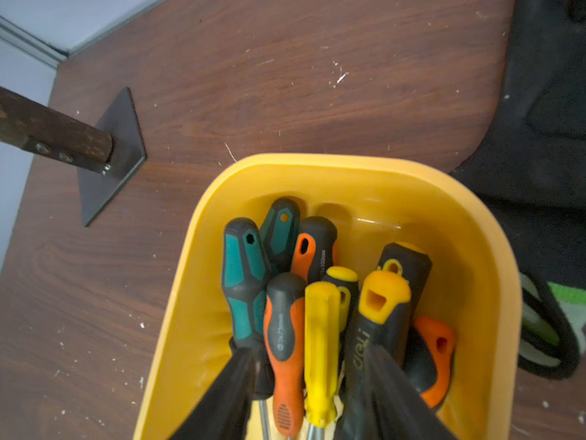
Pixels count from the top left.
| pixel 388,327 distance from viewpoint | 11.0 centimeters. |
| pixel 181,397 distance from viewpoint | 16.1 centimeters. |
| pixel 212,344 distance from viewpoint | 17.7 centimeters. |
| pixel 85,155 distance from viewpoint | 33.3 centimeters. |
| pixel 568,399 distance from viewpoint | 11.2 centimeters. |
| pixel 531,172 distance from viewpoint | 11.9 centimeters. |
